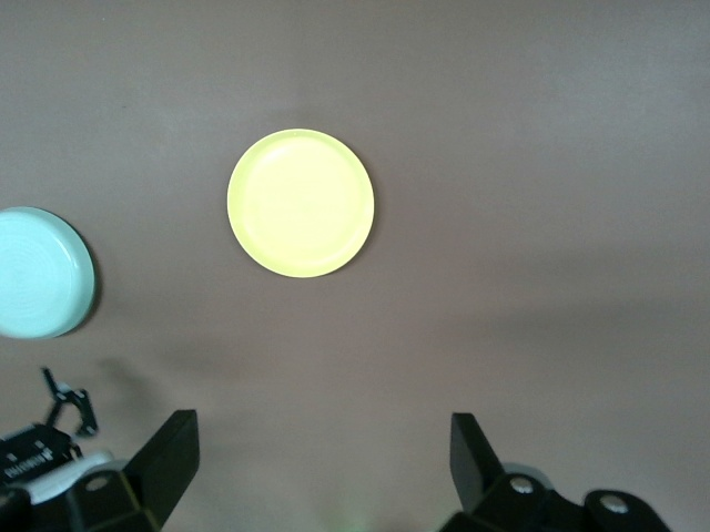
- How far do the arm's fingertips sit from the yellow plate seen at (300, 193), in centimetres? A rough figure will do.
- 42 centimeters
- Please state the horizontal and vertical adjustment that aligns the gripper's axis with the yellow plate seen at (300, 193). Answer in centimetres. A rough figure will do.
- 6 centimeters left, 11 centimeters up
